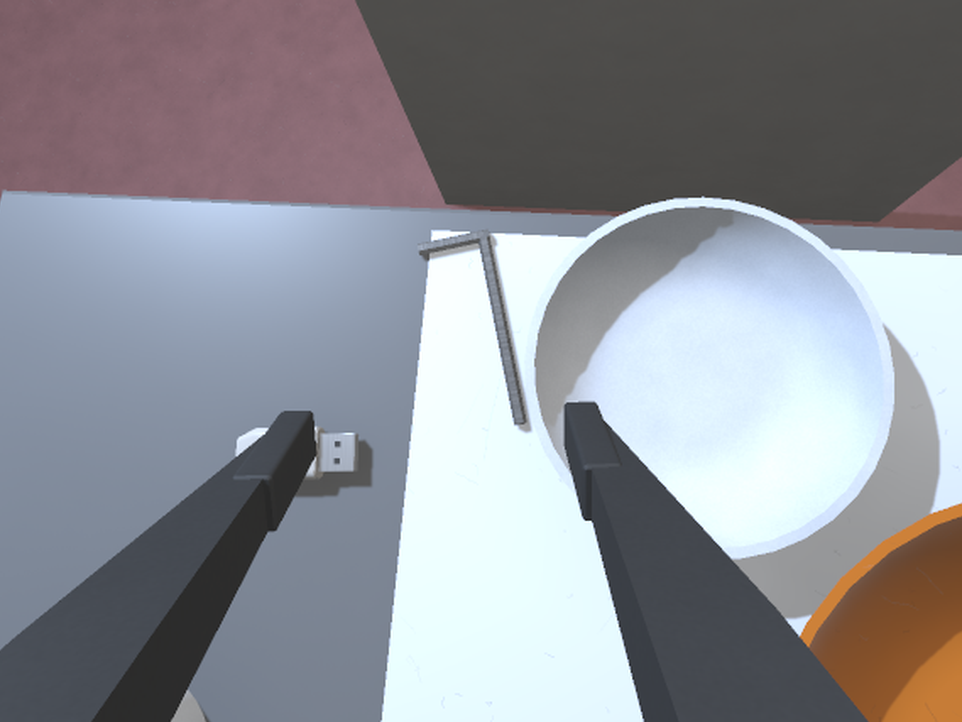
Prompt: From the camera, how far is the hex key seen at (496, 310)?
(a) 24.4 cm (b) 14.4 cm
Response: (a)

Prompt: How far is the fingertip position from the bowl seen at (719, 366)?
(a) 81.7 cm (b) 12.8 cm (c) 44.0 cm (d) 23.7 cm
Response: (b)

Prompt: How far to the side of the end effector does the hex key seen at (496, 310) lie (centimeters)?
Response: right by 1.2 cm

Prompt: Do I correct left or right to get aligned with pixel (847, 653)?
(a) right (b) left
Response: (a)

